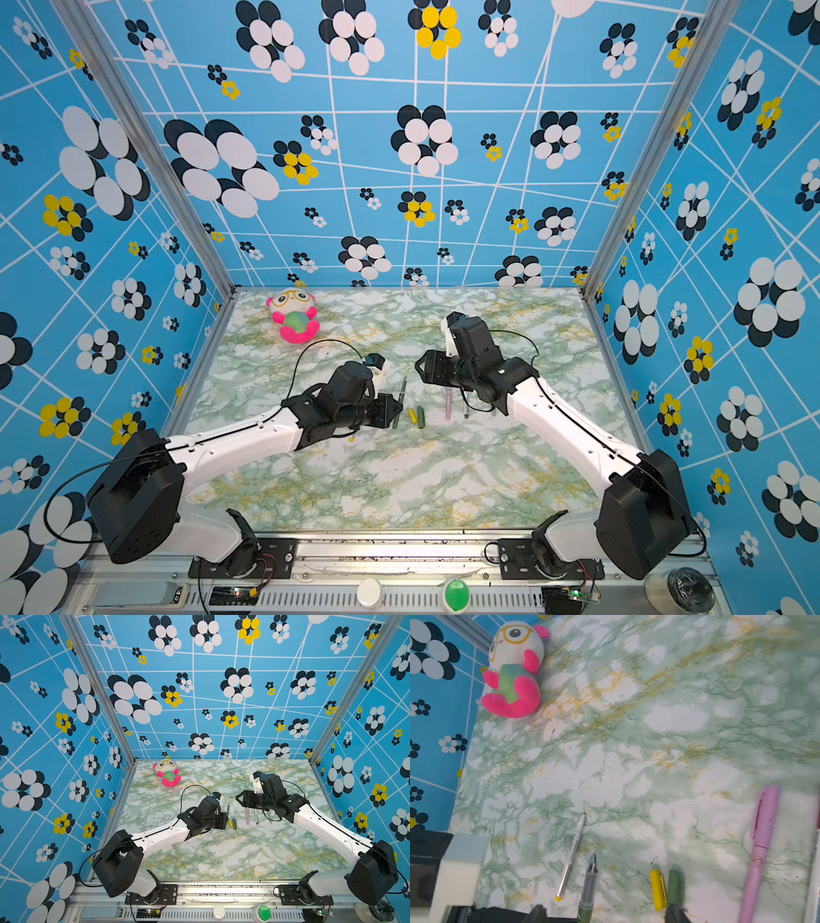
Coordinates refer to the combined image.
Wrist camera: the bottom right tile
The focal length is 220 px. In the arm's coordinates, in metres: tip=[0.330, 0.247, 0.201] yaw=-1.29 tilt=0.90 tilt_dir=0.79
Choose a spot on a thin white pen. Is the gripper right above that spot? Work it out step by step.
Thin white pen: pixel (571, 855)
Going straight down, the gripper lands at: (689, 879)
Error right in the image ≈ -0.166 m
Error up in the image ≈ 0.027 m
Image right, in the arm's axes = (cos(yaw), sin(yaw)) = (cos(-1.29), sin(-1.29)) = (0.277, -0.961)
Image up, in the arm's axes = (-sin(yaw), cos(yaw)) = (0.961, 0.277)
Move = error right × image right + error up × image up = -0.166 × (0.277, -0.961) + 0.027 × (0.961, 0.277) = (-0.020, 0.167) m
New position = tip + move = (0.330, 0.247) + (-0.020, 0.167) = (0.310, 0.414) m
Length of the move = √((-0.020)² + 0.167²) = 0.168 m
Lined up (within 0.02 m)? 0.168 ≥ 0.02, so no
